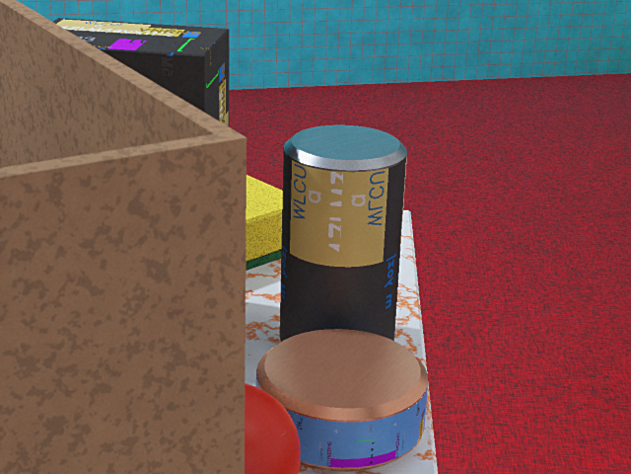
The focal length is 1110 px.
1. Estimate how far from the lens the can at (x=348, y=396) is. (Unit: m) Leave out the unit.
0.52
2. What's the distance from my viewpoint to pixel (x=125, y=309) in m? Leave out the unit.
0.29
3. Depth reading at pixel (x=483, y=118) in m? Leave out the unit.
3.23
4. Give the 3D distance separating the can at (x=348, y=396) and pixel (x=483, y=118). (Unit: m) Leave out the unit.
2.78
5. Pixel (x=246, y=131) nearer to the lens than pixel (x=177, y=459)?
No.
